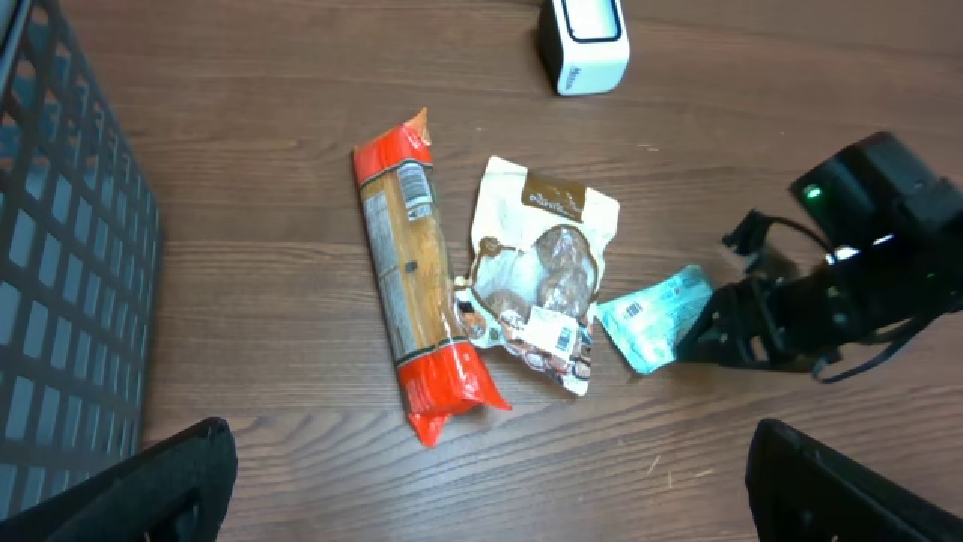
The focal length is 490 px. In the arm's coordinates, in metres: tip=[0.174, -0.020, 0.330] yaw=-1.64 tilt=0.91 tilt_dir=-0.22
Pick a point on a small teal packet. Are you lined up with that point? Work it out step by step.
Small teal packet: at (647, 318)
Where the gripper would land if lowered vertically: (398, 486)
Gap right in the picture ≈ 0.223 m
Gap up in the picture ≈ 0.152 m
Picture right, in the arm's axes = (cos(yaw), sin(yaw)) = (cos(-1.64), sin(-1.64)) = (-0.069, -0.998)
Picture up, in the arm's axes = (-sin(yaw), cos(yaw)) = (0.998, -0.069)
Move = gap right * picture right + gap up * picture up = 0.223 * (-0.069, -0.998) + 0.152 * (0.998, -0.069) = (0.136, -0.233) m
Target = tip + move = (0.174, -0.020) + (0.136, -0.233) = (0.310, -0.253) m
Distance to move = sqrt(0.136^2 + (-0.233)^2) = 0.270 m
Lined up (within 0.02 m)? 0.270 >= 0.02, so no
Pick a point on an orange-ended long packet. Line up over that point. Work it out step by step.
Orange-ended long packet: at (443, 374)
Where the gripper would land if lowered vertically: (398, 486)
Gap right in the picture ≈ 0.025 m
Gap up in the picture ≈ 0.082 m
Picture right, in the arm's axes = (cos(yaw), sin(yaw)) = (cos(-1.64), sin(-1.64)) = (-0.069, -0.998)
Picture up, in the arm's axes = (-sin(yaw), cos(yaw)) = (0.998, -0.069)
Move = gap right * picture right + gap up * picture up = 0.025 * (-0.069, -0.998) + 0.082 * (0.998, -0.069) = (0.080, -0.031) m
Target = tip + move = (0.174, -0.020) + (0.080, -0.031) = (0.254, -0.051) m
Distance to move = sqrt(0.080^2 + (-0.031)^2) = 0.086 m
Lined up already (within 0.02 m)? 0.086 >= 0.02, so no
